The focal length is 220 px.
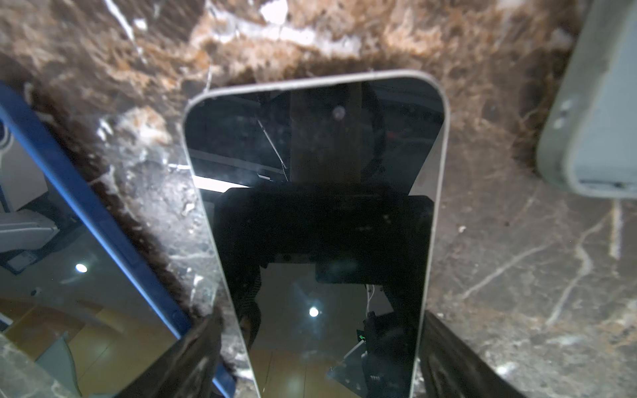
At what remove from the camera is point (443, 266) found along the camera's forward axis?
0.280ft

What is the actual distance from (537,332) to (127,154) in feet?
0.566

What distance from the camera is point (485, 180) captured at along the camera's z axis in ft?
0.241

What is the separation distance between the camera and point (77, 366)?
0.096 m

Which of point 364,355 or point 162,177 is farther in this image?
point 364,355

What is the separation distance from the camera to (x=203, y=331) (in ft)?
0.267

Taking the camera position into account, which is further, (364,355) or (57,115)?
(364,355)

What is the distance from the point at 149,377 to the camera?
61mm

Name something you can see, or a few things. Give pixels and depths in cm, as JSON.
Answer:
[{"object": "silver-edged phone", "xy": [310, 179], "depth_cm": 7.2}]

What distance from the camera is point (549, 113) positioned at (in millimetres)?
66

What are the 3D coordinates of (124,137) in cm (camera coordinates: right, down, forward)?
(-6.1, -1.8, 7.0)

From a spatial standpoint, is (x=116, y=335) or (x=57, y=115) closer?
(x=57, y=115)

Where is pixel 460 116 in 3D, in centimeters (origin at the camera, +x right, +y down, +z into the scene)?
(4.2, -2.3, 6.7)

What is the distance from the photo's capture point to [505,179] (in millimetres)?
73

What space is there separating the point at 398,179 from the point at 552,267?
0.071m

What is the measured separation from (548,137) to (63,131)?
5.81 inches

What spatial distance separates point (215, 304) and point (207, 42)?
89 millimetres

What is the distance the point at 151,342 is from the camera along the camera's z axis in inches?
3.51
